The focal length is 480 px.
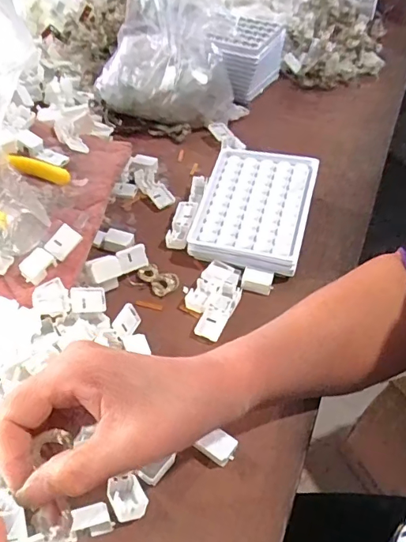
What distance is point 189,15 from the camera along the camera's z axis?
549mm

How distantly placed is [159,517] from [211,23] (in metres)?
0.50

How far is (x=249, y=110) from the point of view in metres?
0.63

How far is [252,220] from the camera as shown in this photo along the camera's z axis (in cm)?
44.8

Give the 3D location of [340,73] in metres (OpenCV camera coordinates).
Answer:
(0.177, -0.254, 0.691)

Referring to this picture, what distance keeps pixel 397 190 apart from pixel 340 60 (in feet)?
0.91

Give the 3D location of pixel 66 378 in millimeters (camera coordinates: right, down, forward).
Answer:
(-61, 48, 207)

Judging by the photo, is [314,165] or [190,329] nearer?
[190,329]

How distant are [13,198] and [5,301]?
0.299 ft

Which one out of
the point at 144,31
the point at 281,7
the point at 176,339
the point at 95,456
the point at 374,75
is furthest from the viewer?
the point at 281,7

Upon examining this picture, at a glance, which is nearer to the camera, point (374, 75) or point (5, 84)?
point (5, 84)

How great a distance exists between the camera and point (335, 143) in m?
0.59

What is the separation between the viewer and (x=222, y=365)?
0.25 meters

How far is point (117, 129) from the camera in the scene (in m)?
0.58

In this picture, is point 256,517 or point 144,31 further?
point 144,31

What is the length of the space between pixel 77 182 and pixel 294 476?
30.5cm

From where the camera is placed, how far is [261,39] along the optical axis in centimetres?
64.0

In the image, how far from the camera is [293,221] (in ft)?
1.46

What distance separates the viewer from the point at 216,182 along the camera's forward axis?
481mm

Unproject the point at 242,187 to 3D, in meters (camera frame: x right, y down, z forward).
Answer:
(0.035, -0.076, 0.475)

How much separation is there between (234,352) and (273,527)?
11.5cm

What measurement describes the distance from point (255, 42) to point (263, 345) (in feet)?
1.55

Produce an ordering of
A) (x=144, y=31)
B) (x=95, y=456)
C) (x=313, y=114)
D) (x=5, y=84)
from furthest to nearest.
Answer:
(x=313, y=114), (x=144, y=31), (x=5, y=84), (x=95, y=456)
